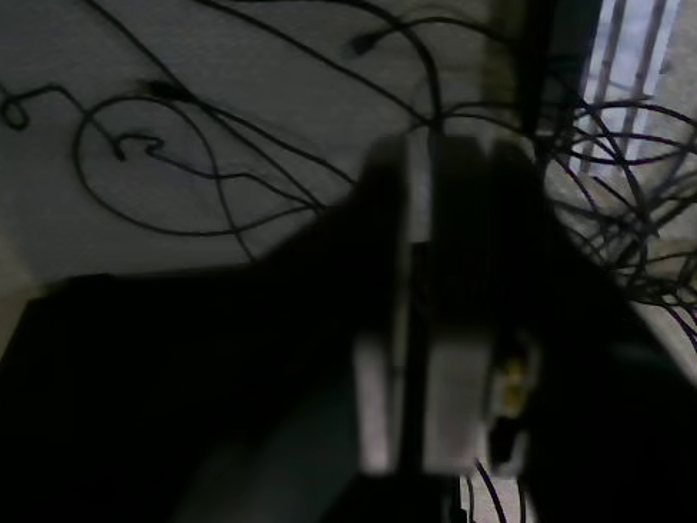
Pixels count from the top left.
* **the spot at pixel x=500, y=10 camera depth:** 59.4 centimeters
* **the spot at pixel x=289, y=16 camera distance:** 62.3 centimeters
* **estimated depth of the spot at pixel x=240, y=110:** 69.3 centimeters
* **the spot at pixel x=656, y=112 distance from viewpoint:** 64.9 centimeters
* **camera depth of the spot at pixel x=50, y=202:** 78.8 centimeters
